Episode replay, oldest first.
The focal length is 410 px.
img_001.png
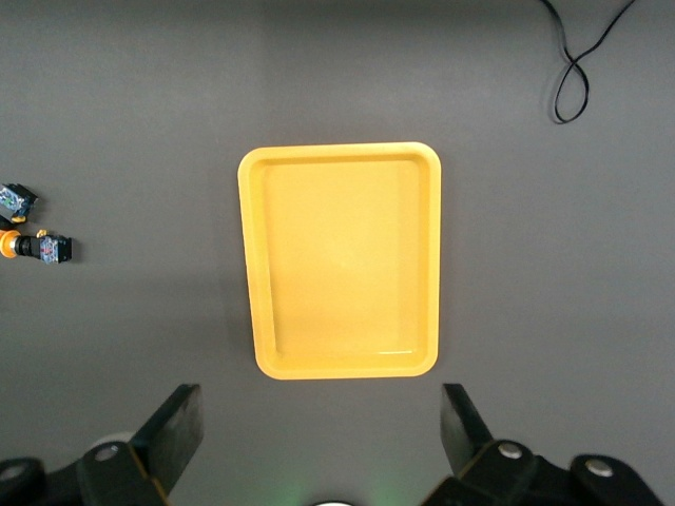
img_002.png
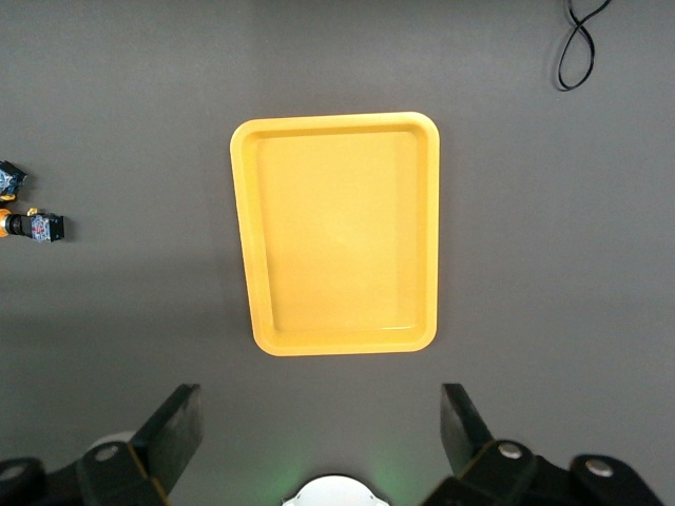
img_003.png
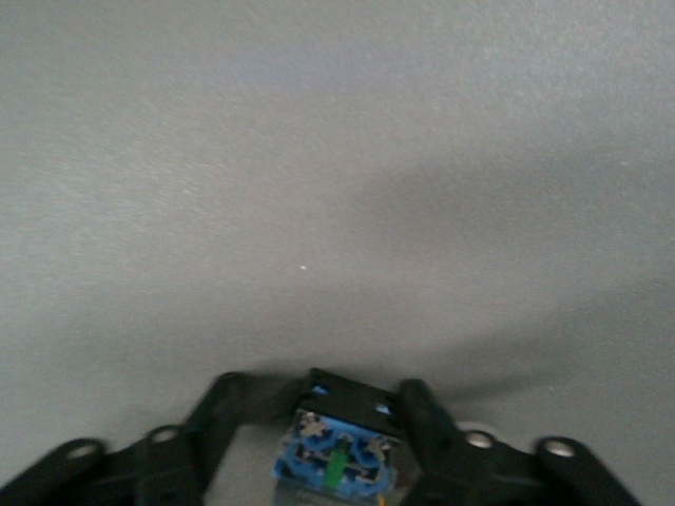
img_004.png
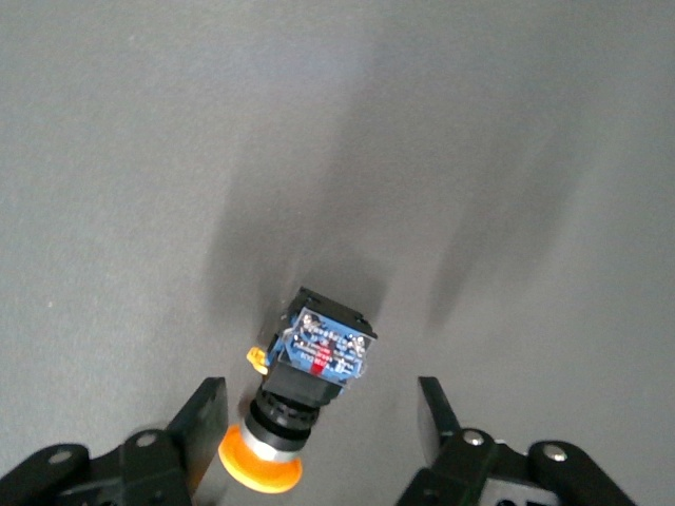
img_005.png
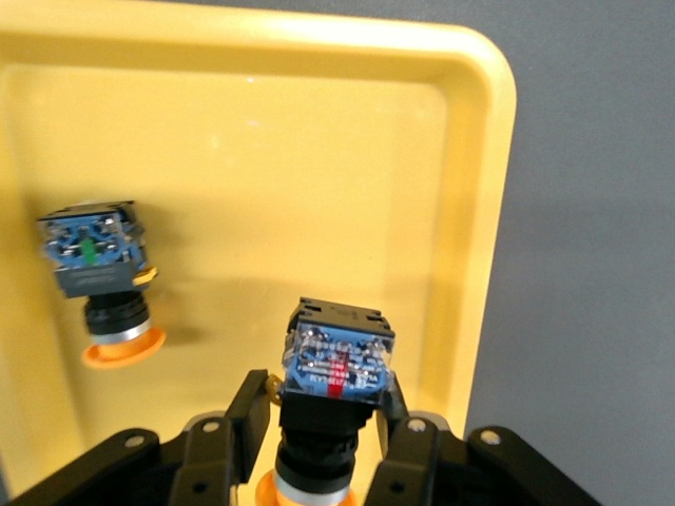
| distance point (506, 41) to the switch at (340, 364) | 0.195 m |
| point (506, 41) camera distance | 0.218 m |
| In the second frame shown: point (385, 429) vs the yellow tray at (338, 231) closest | The yellow tray at (338, 231) |
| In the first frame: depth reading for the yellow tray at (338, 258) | 0.587 m |
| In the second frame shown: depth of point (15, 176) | 0.548 m |
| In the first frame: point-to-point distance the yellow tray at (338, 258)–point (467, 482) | 0.499 m |
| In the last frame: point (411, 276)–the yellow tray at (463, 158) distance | 0.077 m |
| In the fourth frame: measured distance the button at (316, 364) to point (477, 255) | 0.094 m |
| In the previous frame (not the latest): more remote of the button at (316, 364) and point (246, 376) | Point (246, 376) |
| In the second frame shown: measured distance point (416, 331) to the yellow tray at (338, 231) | 0.190 m |
